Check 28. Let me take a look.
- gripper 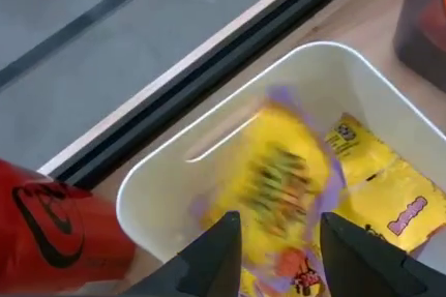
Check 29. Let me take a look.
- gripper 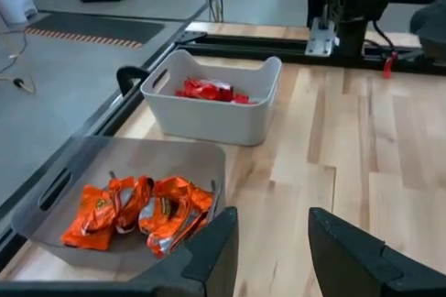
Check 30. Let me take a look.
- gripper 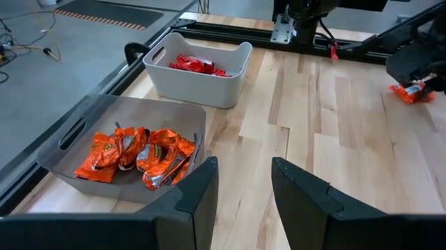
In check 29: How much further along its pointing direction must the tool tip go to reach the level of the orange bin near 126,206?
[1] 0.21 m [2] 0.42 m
[1] 0.21 m
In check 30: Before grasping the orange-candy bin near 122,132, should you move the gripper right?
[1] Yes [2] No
[2] No
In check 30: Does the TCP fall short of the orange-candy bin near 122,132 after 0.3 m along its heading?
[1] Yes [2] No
[2] No
